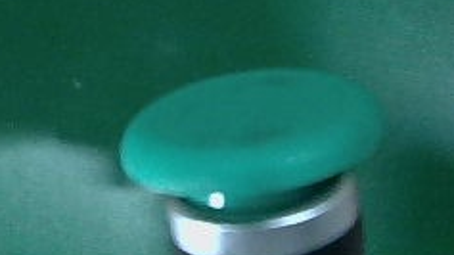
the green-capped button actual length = 4.6 cm
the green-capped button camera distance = 14.4 cm
